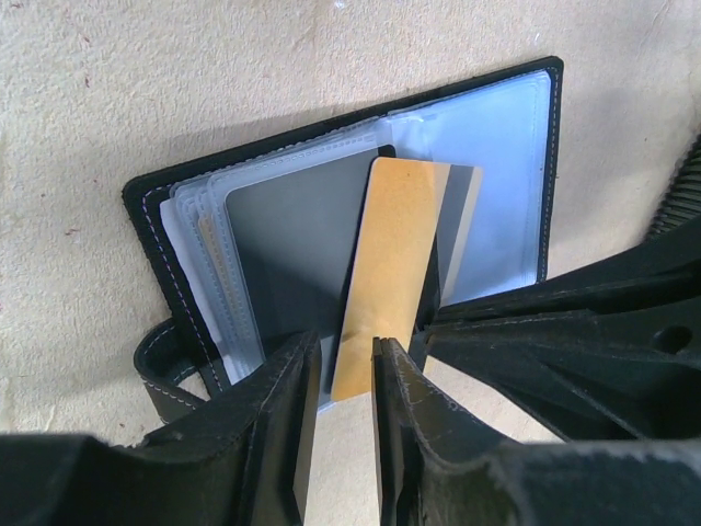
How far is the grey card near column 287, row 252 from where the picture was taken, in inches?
5.4 inches

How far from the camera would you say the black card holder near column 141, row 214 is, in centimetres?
12.3 centimetres

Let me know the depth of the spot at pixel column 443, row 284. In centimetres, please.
18.3 centimetres

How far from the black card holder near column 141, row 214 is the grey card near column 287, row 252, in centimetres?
3.9 centimetres

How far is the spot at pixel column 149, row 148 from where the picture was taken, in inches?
4.8 inches

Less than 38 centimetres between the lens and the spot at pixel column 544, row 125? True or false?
True

